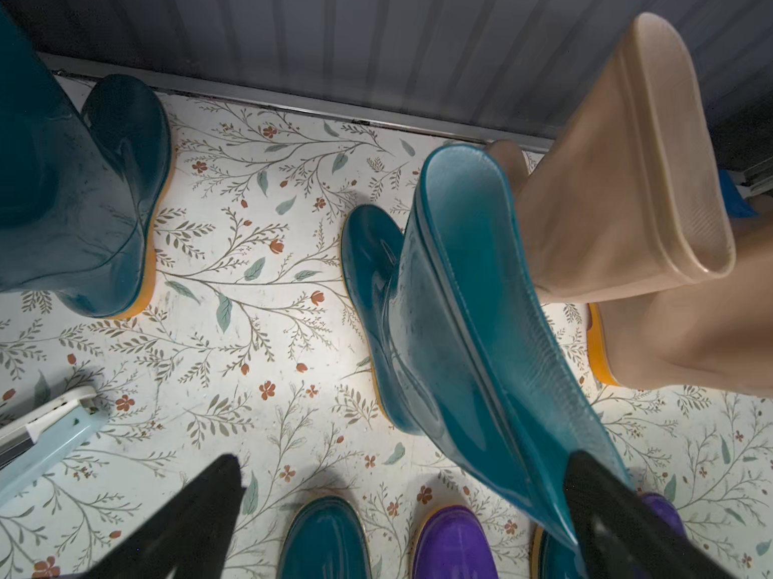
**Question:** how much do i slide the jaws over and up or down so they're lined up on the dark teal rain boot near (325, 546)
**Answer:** Slide 2.5 inches left and 9.4 inches down.

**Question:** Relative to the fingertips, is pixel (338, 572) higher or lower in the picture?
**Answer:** In the picture, pixel (338, 572) appears lower than the fingertips.

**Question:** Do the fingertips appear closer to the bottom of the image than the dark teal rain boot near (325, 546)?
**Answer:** No.

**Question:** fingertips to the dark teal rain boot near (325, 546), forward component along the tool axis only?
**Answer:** 3.9 inches along the approach axis.

